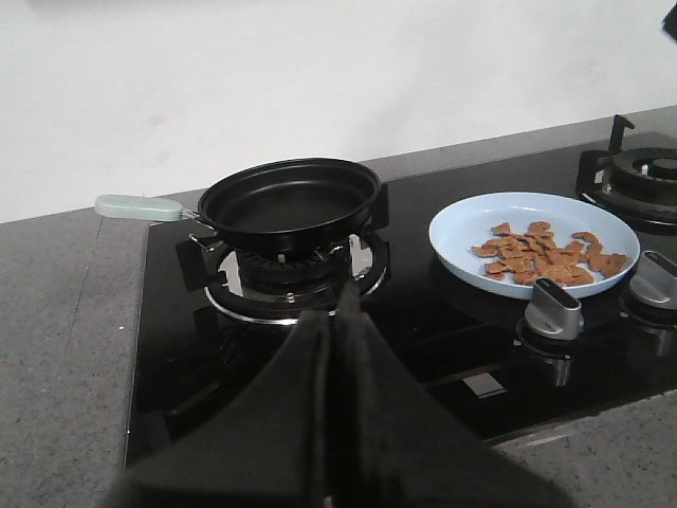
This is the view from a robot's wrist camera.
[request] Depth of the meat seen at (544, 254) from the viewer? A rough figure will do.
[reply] 47 cm.
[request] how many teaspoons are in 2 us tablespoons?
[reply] 6 teaspoons
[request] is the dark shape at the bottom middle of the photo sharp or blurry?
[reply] it's blurry and out of focus.
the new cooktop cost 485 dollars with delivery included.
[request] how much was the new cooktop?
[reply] 485 dollars
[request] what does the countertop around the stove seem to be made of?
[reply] it looks like speckled stone, maybe granite.
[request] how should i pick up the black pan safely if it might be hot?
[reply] hold it by its handle
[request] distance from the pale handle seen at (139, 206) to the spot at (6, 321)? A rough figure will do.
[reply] 20 cm.
